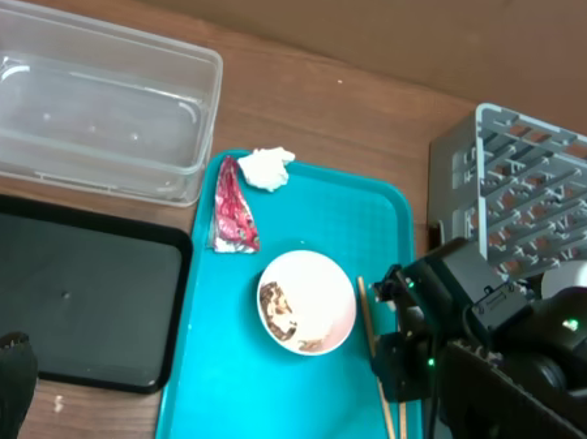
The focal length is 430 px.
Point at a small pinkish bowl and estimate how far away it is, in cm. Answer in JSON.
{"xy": [307, 274], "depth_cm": 52.6}
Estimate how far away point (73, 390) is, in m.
0.45
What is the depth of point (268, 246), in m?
0.56
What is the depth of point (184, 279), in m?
0.51
